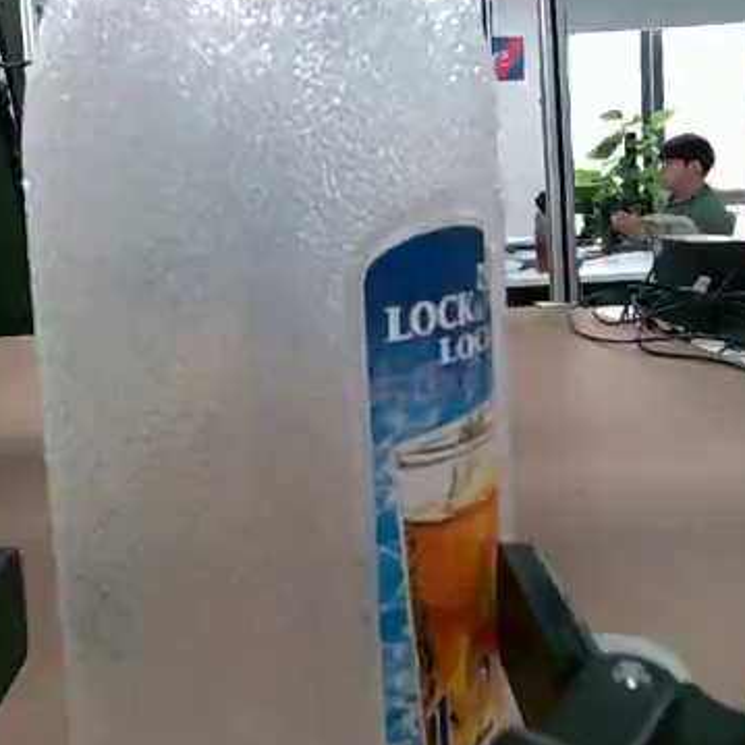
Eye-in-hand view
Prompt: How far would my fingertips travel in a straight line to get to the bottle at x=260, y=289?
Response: About 66 mm from the bottle at x=260, y=289.

